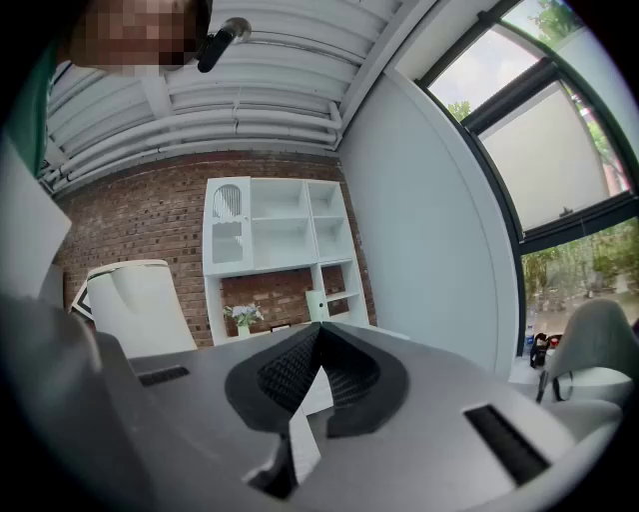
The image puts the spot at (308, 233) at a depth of 1106 mm.
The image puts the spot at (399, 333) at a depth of 1142 mm.
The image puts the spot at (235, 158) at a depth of 1307 mm.
